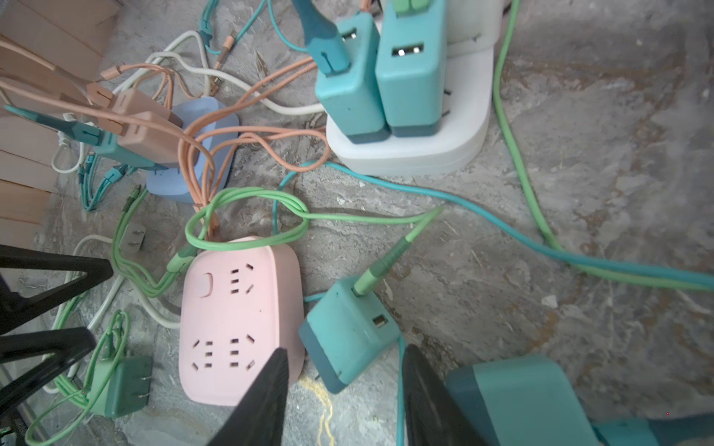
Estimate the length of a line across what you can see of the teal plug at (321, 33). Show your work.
Physical size ≈ 1.3 cm
Opposite edges: (304, 41), (336, 28)
Size in the image = √((336 - 304)² + (41 - 28)²) = 35 px
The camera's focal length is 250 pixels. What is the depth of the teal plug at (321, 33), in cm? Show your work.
Depth = focal length · physical size / size in the image = 250 · 1.3 / 35 = 9.3 cm
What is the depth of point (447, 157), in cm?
13.6
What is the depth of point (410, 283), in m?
0.152
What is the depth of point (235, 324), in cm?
16.2
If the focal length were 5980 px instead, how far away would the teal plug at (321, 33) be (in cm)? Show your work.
Depth = focal length · physical size / size in the image = 5980 · 1.3 / 35 = 222.1 cm
